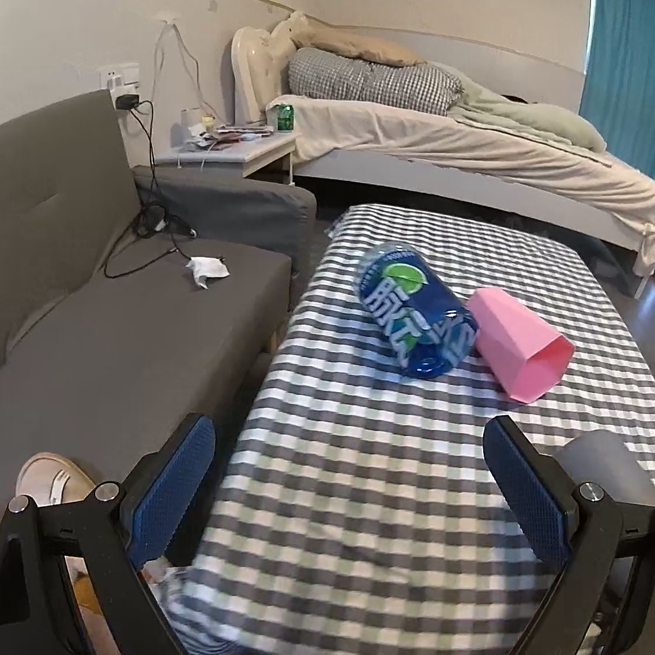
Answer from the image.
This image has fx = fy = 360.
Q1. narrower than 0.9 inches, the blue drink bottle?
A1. No.

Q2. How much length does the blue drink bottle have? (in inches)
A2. 5 inches.

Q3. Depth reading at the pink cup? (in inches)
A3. 9 inches.

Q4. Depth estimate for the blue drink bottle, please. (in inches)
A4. 9 inches.

